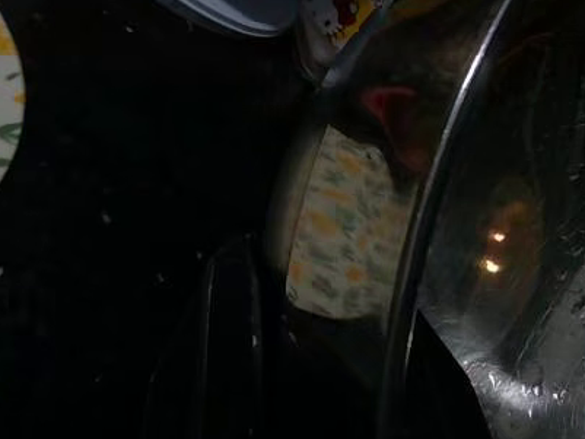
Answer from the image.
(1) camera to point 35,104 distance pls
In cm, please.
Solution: I'd say 25.3cm.
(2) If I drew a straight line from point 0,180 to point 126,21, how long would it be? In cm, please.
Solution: 14.8cm
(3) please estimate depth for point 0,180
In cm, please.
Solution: Its depth is about 22.3cm.
